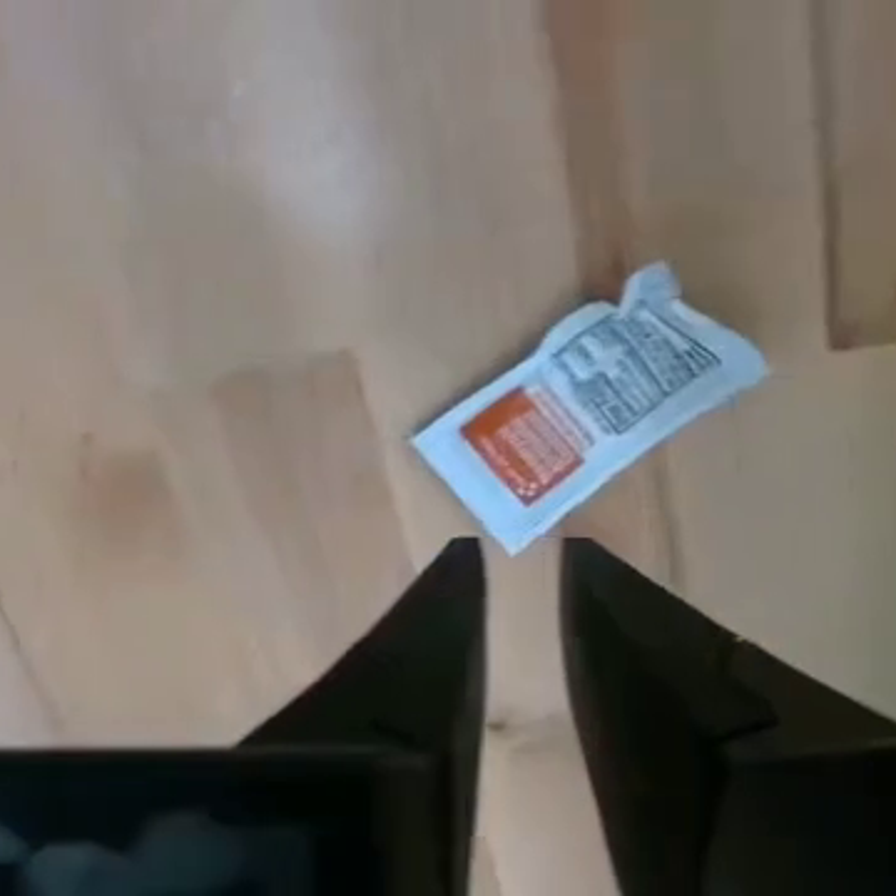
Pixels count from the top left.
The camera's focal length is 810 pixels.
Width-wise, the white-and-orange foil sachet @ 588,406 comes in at 30 mm.
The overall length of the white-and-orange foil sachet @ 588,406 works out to 59 mm.
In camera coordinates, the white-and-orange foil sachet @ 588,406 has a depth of 156 mm.
